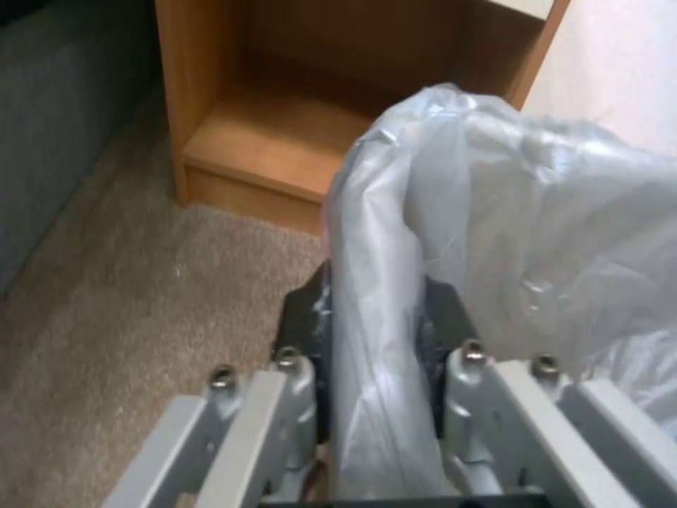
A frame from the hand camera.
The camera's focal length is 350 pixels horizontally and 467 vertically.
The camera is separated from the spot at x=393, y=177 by 119mm.
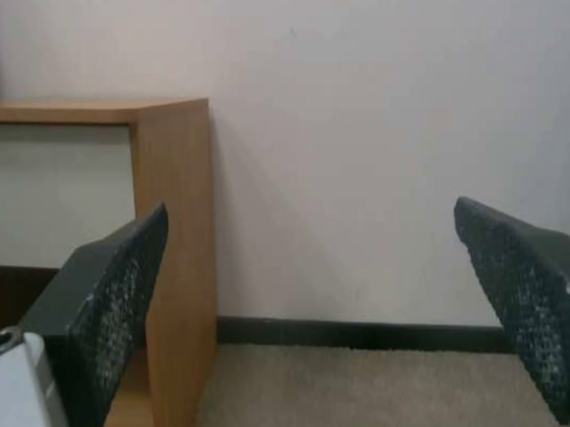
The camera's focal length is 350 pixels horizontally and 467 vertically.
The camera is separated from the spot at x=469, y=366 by 803mm.
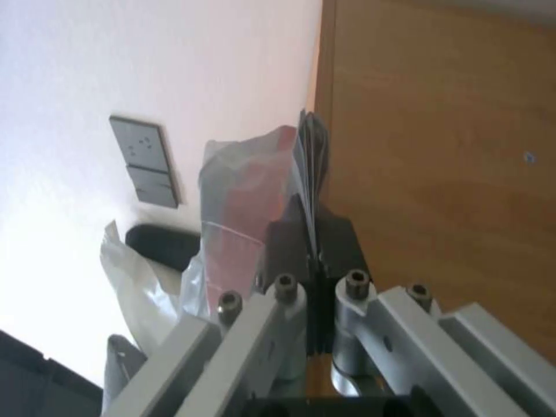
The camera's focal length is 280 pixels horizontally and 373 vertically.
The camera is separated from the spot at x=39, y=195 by 676mm.
